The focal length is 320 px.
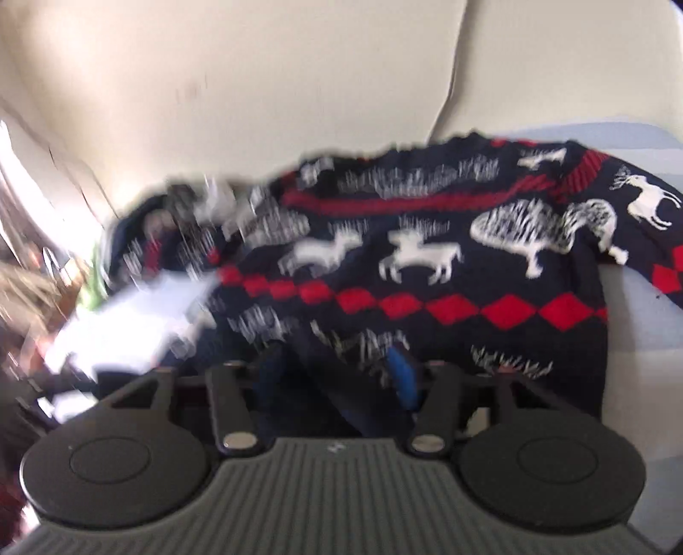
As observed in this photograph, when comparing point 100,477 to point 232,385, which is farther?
point 232,385

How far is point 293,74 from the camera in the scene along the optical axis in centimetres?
40.1

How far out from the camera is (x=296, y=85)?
16.24 inches

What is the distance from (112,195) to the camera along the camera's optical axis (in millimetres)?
825

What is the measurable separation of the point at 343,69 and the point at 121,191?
2.785 ft

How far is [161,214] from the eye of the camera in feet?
1.63

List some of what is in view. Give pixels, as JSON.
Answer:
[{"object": "sweater", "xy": [427, 265]}]

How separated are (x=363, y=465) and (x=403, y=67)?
16.38 inches

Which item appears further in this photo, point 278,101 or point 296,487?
point 278,101

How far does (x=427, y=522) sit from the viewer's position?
0.123 ft

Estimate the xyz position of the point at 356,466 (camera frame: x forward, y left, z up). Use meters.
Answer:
(0.051, -0.003, -0.034)

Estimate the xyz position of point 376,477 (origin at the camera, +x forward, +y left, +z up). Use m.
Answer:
(0.049, -0.006, -0.035)

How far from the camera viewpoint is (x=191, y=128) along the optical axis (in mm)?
571

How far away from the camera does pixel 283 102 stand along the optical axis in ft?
1.46

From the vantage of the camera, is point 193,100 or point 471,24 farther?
point 193,100

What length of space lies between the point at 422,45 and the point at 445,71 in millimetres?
42

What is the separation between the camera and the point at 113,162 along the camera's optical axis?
76.3cm

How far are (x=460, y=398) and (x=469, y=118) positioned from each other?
374 mm
